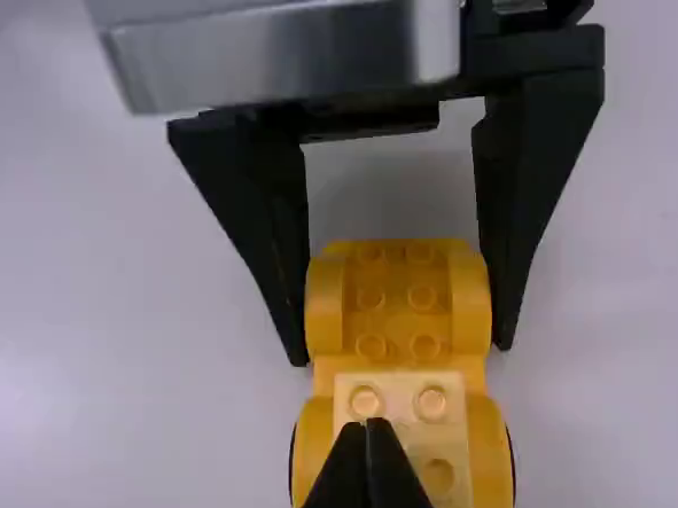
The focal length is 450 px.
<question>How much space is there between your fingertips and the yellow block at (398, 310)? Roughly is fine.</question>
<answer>2 in</answer>
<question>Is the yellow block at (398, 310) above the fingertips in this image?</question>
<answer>yes</answer>
